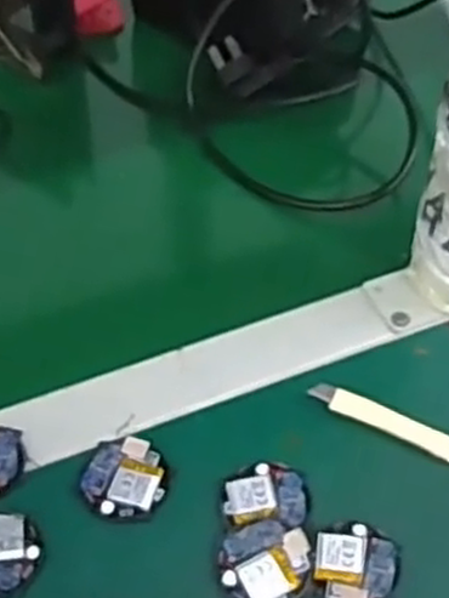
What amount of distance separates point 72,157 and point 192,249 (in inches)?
15.58

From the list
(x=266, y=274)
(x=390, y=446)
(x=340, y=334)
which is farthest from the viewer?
(x=266, y=274)

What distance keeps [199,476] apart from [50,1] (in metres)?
0.367

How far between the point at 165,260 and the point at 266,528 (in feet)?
2.399

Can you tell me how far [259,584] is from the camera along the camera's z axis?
0.407 meters

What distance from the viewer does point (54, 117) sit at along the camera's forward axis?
0.696 m

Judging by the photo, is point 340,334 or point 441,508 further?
point 340,334

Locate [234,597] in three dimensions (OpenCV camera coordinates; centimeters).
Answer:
(0.5, 13.6, 40.7)

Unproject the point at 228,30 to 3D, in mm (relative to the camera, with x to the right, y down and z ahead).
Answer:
(3, -183, 637)

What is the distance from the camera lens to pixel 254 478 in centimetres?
44.2

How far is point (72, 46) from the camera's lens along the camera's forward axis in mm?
670

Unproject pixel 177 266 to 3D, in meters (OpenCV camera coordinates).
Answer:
(-0.057, -0.039, 1.130)

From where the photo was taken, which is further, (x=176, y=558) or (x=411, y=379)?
(x=411, y=379)

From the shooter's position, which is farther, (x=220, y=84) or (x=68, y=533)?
(x=220, y=84)

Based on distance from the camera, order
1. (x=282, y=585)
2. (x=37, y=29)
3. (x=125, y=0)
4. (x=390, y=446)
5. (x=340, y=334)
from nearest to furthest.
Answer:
(x=282, y=585)
(x=390, y=446)
(x=340, y=334)
(x=37, y=29)
(x=125, y=0)

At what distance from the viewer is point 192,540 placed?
0.425 m

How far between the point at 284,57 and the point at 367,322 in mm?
217

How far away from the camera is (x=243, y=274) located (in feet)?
3.705

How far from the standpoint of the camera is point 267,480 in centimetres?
44.1

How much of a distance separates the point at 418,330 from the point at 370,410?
0.222ft

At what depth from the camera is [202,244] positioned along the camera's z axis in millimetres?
1102

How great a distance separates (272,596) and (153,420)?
4.48 inches

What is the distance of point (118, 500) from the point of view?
1.426 ft
